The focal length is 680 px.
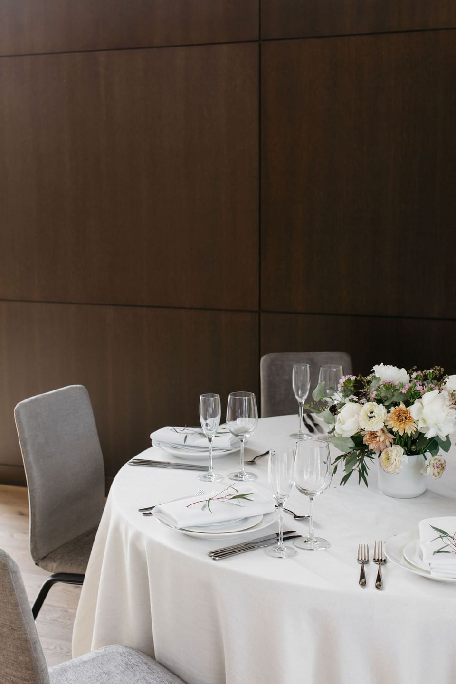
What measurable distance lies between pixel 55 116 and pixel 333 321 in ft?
6.53

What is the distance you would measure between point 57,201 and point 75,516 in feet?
7.27

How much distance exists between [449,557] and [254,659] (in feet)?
1.40

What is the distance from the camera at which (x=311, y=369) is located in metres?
3.03

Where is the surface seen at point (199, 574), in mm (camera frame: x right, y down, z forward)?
(-58, 467, 1368)

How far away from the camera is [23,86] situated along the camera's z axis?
3.99 metres

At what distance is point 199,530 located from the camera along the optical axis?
56.7 inches

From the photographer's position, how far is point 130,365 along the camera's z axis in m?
3.97

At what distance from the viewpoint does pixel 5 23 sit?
3979 millimetres

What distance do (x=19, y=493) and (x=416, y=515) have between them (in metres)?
3.15

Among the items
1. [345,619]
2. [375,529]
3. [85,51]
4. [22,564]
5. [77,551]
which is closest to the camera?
[345,619]

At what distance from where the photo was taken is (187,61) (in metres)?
3.64

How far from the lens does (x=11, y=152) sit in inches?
159

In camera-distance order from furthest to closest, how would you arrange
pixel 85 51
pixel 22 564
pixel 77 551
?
pixel 85 51, pixel 22 564, pixel 77 551

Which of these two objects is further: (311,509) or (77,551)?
(77,551)

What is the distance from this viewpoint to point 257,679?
4.40 ft

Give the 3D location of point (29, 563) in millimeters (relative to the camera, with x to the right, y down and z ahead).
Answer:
(-944, 1052, 3246)

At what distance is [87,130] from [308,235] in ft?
4.66

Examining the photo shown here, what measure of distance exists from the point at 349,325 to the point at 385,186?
2.36 feet

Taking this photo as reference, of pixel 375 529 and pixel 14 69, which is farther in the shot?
pixel 14 69

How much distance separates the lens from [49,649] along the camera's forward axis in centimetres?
253

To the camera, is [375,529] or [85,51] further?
[85,51]

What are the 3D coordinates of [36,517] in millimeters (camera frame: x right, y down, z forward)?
(-614, 561, 2186)
